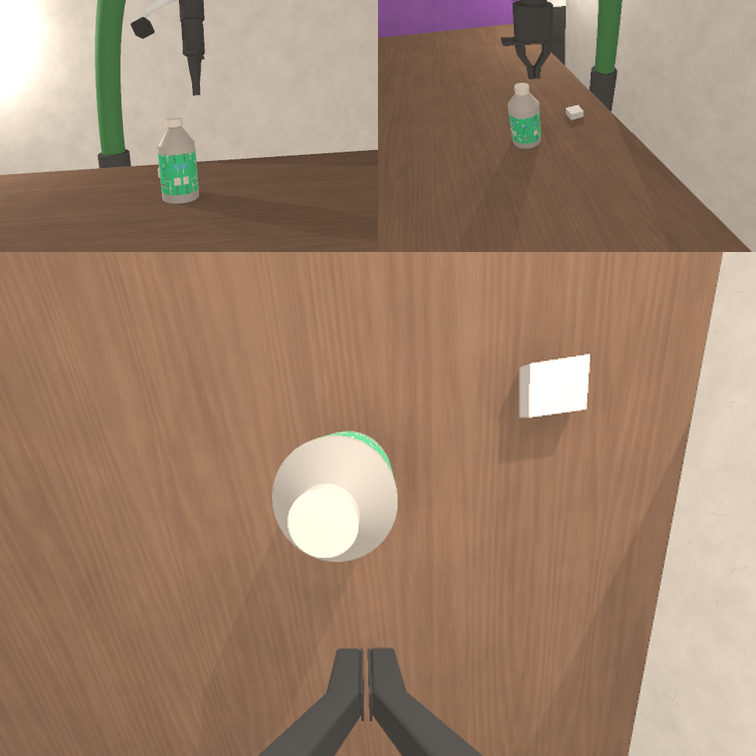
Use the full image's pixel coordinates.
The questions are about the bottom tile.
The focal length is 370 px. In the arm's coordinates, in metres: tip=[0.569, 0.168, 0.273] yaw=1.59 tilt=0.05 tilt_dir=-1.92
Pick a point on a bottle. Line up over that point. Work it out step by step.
Bottle: pixel (328, 505)
Going straight down, the gripper lands at: (372, 527)
Gap right in the image ~ -0.015 m
Gap up in the image ~ 0.049 m
Image right, in the arm's axes = (cos(yaw), sin(yaw)) = (cos(1.59), sin(1.59)) = (-0.019, 1.000)
Image up, in the arm's axes = (-sin(yaw), cos(yaw)) = (-1.000, -0.019)
Move = gap right * image right + gap up * image up = -0.015 * (-0.019, 1.000) + 0.049 * (-1.000, -0.019) = (-0.049, -0.016) m
Target = tip + move = (0.569, 0.168) + (-0.049, -0.016) = (0.520, 0.152) m
Length of the move = sqrt((-0.049)**2 + (-0.016)**2) = 0.052 m
Lined up already (within 0.02 m)? 0.052 >= 0.02, so no
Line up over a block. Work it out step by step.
Block: pixel (554, 386)
Going straight down, the gripper lands at: (372, 527)
Gap right in the image ~ 0.122 m
Gap up in the image ~ 0.100 m
Image right, in the arm's axes = (cos(yaw), sin(yaw)) = (cos(1.59), sin(1.59)) = (-0.019, 1.000)
Image up, in the arm's axes = (-sin(yaw), cos(yaw)) = (-1.000, -0.019)
Move = gap right * image right + gap up * image up = 0.122 * (-0.019, 1.000) + 0.100 * (-1.000, -0.019) = (-0.102, 0.120) m
Target = tip + move = (0.569, 0.168) + (-0.102, 0.120) = (0.467, 0.288) m
Length of the move = sqrt((-0.102)**2 + 0.120**2) = 0.157 m
Lined up already (within 0.02 m)? 0.157 >= 0.02, so no
